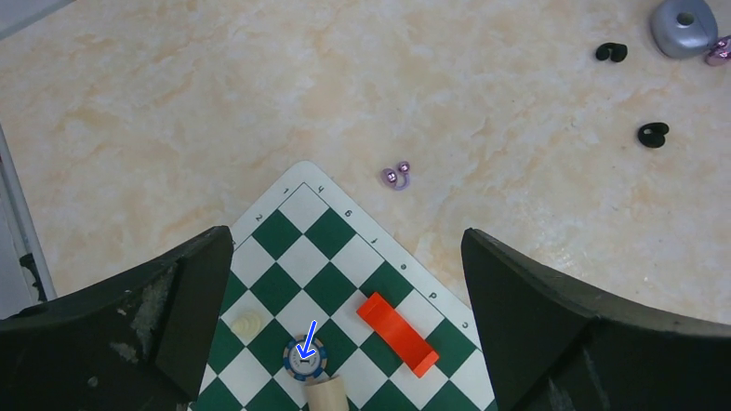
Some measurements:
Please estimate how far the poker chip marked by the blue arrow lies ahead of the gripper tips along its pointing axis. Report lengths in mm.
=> 36
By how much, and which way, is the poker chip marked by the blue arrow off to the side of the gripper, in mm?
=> 36 left
